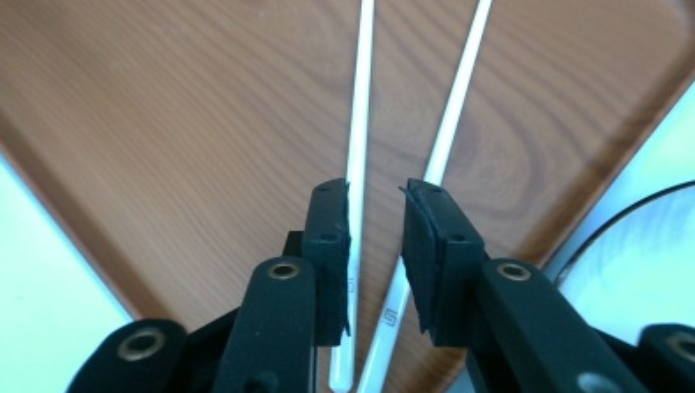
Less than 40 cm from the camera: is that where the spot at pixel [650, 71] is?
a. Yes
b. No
a
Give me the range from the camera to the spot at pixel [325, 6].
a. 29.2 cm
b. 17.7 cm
b
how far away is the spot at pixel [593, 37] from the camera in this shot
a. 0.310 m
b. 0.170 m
b
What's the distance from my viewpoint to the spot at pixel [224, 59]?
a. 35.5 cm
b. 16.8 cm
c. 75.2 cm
b
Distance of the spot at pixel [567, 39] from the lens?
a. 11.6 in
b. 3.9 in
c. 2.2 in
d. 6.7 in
d
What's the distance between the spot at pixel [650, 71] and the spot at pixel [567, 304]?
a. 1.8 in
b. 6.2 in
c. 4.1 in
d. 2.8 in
b
